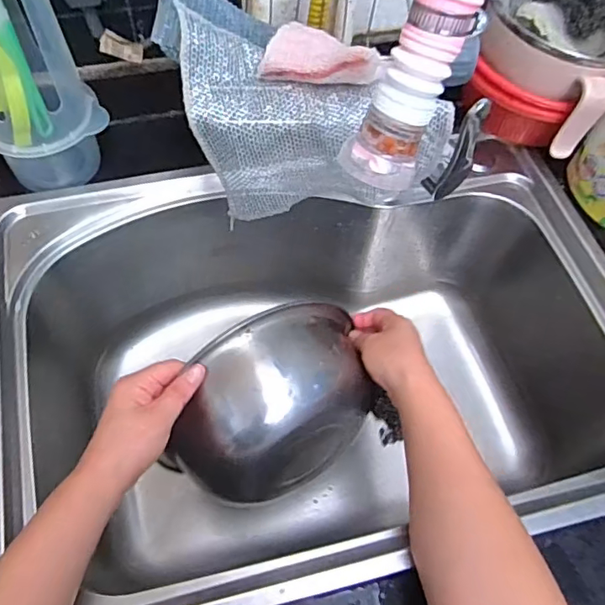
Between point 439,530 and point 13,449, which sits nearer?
point 439,530

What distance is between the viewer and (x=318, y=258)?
643mm

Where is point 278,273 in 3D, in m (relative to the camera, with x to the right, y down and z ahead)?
(-0.032, -0.032, 0.662)

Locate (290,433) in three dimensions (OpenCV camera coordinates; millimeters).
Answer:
(-11, 110, 411)

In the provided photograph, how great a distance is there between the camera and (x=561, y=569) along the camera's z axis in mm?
367

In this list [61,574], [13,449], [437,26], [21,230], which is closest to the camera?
[437,26]

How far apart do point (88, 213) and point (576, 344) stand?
1.665 ft

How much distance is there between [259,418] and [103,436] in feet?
0.419

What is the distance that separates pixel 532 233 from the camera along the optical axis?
1.825ft

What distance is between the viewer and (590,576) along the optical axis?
362 mm

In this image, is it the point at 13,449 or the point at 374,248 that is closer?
the point at 13,449

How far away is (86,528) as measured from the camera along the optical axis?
0.320 meters

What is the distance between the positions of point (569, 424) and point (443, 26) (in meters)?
0.443

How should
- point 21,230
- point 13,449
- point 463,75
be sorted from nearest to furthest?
point 13,449, point 463,75, point 21,230

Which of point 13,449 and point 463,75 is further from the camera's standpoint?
point 463,75

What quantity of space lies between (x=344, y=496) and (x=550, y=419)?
0.795 ft

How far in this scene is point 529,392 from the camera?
1.928ft

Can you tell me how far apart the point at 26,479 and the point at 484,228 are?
1.680 feet

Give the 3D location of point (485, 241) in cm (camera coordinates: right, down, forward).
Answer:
(20.1, -6.2, 59.6)

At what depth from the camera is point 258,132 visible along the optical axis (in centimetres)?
38.7

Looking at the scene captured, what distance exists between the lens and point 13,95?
0.443m

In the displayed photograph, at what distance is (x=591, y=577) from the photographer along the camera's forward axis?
0.361m

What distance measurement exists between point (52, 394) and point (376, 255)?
1.319 ft
